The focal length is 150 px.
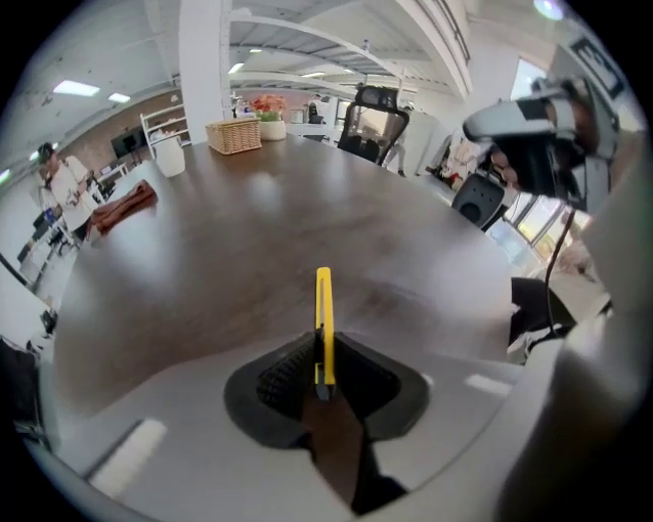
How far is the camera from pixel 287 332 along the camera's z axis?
10.9 centimetres

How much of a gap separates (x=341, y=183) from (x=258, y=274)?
23.9 centimetres

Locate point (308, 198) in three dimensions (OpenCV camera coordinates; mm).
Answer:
(-28, -97, 227)

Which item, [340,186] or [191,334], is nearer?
[191,334]

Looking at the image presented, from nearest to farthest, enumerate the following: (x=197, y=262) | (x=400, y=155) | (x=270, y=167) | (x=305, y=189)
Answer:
(x=197, y=262) → (x=305, y=189) → (x=270, y=167) → (x=400, y=155)

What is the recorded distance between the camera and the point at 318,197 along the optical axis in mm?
234

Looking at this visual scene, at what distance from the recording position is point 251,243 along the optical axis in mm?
154

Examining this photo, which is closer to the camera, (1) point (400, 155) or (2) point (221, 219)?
(2) point (221, 219)

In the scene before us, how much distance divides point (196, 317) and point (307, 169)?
1.085 ft

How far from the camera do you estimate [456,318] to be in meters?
0.14

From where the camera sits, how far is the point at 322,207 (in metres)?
0.22

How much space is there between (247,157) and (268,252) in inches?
14.46

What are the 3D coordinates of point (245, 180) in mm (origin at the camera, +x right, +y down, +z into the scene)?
(-148, -147, 244)

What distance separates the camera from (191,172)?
0.26 meters

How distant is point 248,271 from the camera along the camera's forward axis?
0.13 meters

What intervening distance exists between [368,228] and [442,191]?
4.03m

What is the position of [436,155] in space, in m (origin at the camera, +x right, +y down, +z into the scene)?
(3.115, -2.993, 3.320)

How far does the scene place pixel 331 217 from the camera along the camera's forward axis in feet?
0.67

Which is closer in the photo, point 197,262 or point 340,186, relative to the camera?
point 197,262

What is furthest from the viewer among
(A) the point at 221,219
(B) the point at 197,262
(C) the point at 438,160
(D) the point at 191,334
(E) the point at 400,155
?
(C) the point at 438,160

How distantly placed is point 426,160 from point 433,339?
5.28 m

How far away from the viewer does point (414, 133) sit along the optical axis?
303.6 centimetres

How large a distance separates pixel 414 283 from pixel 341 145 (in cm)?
126.5
